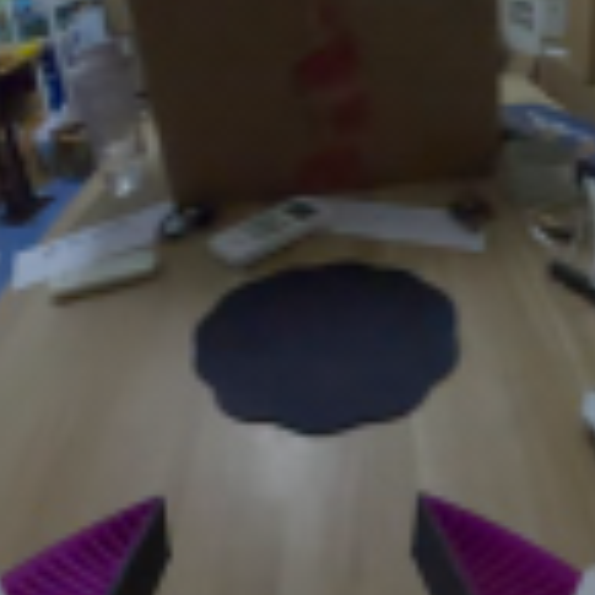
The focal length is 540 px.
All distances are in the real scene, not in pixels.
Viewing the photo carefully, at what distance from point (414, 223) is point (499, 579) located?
49.8 cm

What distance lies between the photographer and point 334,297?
1.577 ft

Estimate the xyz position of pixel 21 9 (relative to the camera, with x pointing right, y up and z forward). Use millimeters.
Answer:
(-1686, 1792, 2637)

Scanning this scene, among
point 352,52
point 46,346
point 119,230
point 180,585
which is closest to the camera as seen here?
point 180,585

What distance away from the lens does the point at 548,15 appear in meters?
2.680

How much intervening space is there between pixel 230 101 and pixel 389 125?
7.38 inches

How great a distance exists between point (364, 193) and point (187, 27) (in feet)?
0.941

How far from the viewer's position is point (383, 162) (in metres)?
0.633

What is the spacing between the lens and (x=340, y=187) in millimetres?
647

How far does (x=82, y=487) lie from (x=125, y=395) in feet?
0.298

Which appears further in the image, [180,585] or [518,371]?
[518,371]

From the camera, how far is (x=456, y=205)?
0.575 meters

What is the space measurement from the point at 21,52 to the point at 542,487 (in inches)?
120.22

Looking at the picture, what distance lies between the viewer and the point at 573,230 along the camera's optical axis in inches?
20.54

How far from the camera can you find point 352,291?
486mm

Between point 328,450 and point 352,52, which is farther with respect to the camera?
point 352,52

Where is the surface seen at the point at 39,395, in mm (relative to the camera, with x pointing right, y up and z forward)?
(-219, -84, 416)

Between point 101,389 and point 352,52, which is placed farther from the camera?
point 352,52

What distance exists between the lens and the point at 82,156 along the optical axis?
2463 millimetres

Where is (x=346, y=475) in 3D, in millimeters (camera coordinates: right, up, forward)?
(32, -114, 332)

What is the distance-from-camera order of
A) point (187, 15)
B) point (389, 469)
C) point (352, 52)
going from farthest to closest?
point (352, 52), point (187, 15), point (389, 469)

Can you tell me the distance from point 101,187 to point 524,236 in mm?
597

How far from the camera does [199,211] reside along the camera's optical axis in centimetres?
61.7
